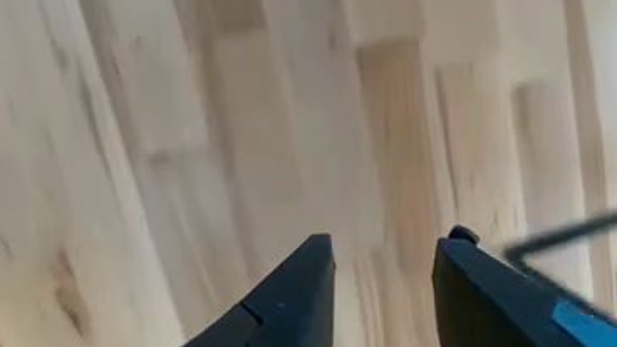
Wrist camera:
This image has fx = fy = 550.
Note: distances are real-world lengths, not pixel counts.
How far is it from pixel (x=17, y=158) over to pixel (x=517, y=302)? Answer in a sentence.
A straight line from pixel (x=17, y=158) to pixel (x=517, y=302) would be 27 cm long.

Find the distance between pixel (x=243, y=205) and the camera. Answer in a sentence.
In this image, the depth of pixel (x=243, y=205) is roughly 31 cm.

For this image, determine the depth of pixel (x=508, y=191). Answer in a sentence.
Measured from the camera, pixel (x=508, y=191) is 34 cm away.

What distance is pixel (x=517, y=302) from the camera at? Answer in a sentence.
The depth of pixel (x=517, y=302) is 7 cm.

If you stretched a string from pixel (x=243, y=205) straight to pixel (x=507, y=228), how long would it be? Answer in a sentence.
The real-world distance between pixel (x=243, y=205) and pixel (x=507, y=228) is approximately 17 cm.

What's the distance from my viewpoint to pixel (x=17, y=158)? Answer in a sentence.
Pixel (x=17, y=158) lies at roughly 28 cm from the camera.

